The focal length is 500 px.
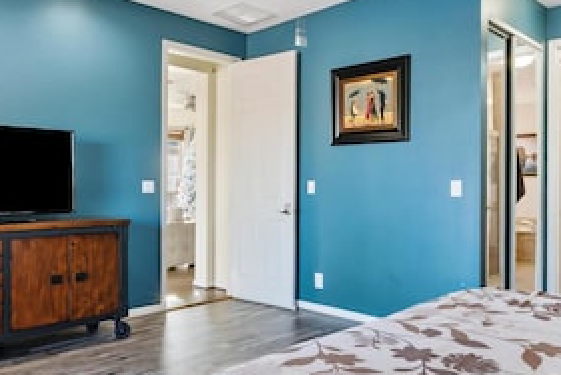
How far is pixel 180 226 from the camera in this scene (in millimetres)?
6776

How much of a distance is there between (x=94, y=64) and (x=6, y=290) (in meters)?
1.84

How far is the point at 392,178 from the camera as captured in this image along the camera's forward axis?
386 centimetres

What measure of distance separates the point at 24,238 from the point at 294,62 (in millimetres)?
2565

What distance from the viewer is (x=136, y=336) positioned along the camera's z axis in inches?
144

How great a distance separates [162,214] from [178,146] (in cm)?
370

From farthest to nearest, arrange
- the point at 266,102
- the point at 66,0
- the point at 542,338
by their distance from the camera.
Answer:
the point at 266,102
the point at 66,0
the point at 542,338

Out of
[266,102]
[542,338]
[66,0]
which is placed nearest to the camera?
[542,338]

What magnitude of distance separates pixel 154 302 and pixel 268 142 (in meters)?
1.72

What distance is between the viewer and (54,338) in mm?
3571

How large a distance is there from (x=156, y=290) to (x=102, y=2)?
240 cm

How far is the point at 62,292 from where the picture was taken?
3.31 m

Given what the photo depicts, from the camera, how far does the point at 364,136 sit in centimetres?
402

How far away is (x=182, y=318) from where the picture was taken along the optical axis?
4172 mm

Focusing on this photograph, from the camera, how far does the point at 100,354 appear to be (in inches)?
128

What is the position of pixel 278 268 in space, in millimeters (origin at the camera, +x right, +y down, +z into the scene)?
(-26, 725, 4506)

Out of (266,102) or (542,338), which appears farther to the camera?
(266,102)

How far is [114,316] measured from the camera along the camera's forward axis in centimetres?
355

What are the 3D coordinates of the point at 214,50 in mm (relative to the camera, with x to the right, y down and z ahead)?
(-634, -1298, 4785)

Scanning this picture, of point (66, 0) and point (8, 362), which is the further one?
point (66, 0)

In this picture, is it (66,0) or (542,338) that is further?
(66,0)

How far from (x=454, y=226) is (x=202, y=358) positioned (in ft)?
6.26

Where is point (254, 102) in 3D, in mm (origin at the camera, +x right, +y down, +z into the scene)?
(-251, -794, 4722)
